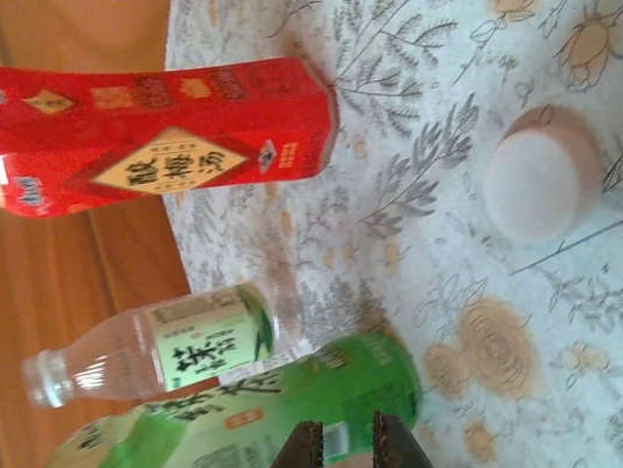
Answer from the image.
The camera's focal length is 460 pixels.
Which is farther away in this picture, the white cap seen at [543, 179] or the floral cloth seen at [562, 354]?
floral cloth
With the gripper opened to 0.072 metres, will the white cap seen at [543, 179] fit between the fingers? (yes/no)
Yes.
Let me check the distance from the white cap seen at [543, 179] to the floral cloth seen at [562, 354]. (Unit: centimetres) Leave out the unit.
6.7
